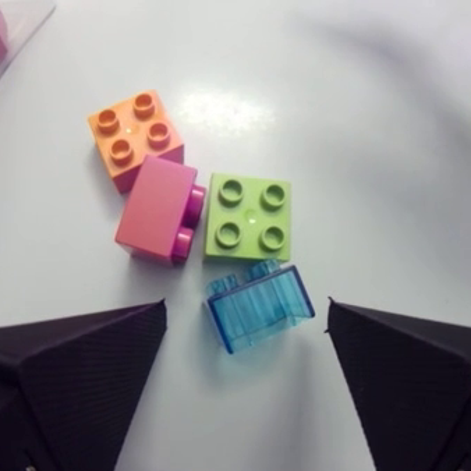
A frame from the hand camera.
Which horizontal direction in the camera image points from the orange duplo brick at (134, 131) toward the green brick at (248, 218): right or left? -> right
To narrow the gap between the orange duplo brick at (134, 131) and the green brick at (248, 218) by nudging only the green brick at (248, 218), which side of the green brick at (248, 218) do you touch, left or right, in the camera's view? -> right
